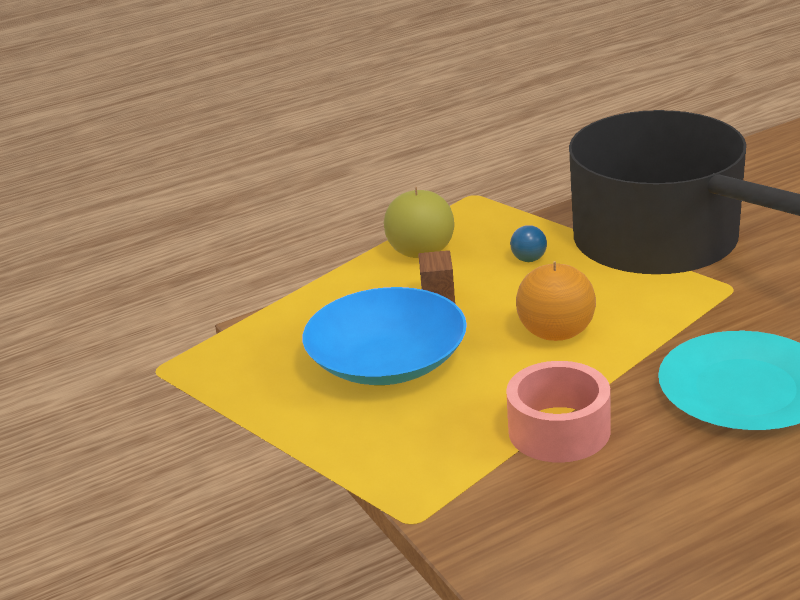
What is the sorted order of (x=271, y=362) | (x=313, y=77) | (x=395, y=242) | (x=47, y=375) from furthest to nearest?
(x=313, y=77) → (x=47, y=375) → (x=395, y=242) → (x=271, y=362)

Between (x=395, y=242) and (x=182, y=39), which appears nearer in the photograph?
(x=395, y=242)

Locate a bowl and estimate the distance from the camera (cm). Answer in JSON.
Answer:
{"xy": [384, 335], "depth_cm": 142.6}

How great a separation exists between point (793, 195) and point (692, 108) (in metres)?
2.10

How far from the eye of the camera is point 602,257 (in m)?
1.52

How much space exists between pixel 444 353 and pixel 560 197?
1.71 metres

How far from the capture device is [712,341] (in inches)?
53.12

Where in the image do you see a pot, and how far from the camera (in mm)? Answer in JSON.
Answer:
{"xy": [662, 211], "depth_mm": 1450}

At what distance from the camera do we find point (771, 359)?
1.32m

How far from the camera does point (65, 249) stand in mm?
3008

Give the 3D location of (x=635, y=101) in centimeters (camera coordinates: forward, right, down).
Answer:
(344.5, 61.4, -51.7)

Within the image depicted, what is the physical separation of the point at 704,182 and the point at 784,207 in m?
0.12

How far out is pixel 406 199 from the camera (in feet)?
5.05

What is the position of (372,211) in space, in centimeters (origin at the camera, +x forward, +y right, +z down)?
(303.8, -6.3, -20.3)

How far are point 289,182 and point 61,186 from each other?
1.917 ft

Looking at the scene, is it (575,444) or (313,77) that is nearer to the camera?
(575,444)

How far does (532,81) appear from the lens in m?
3.62

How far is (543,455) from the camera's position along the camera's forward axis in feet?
4.01

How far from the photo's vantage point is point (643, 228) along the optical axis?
1.47 m
